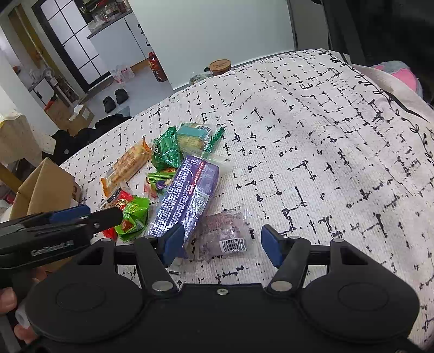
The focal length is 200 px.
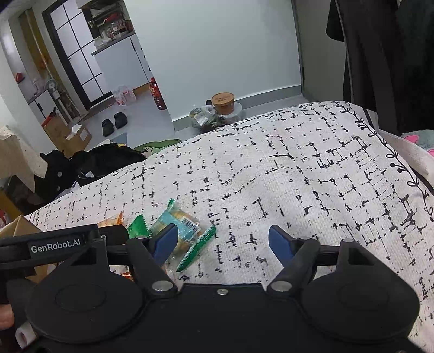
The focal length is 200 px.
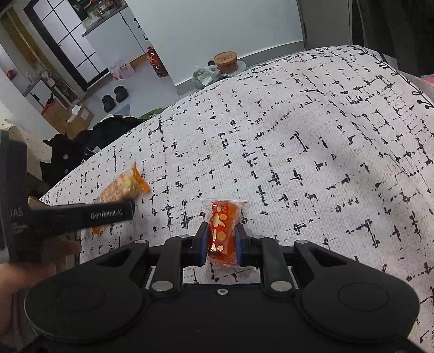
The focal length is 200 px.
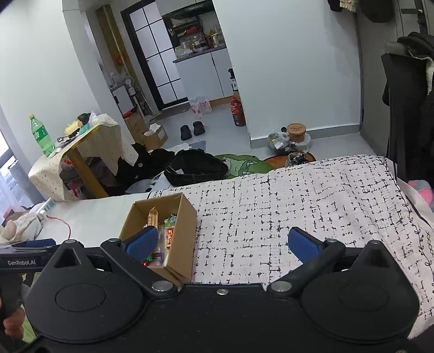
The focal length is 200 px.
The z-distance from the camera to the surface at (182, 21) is 2179 mm.
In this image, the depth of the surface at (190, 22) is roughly 2163 mm.
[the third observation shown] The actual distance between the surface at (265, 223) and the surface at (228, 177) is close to 62 mm.
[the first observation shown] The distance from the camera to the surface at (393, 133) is 163 mm.
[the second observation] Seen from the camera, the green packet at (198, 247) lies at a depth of 196 mm.
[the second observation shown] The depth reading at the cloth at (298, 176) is 204 mm.
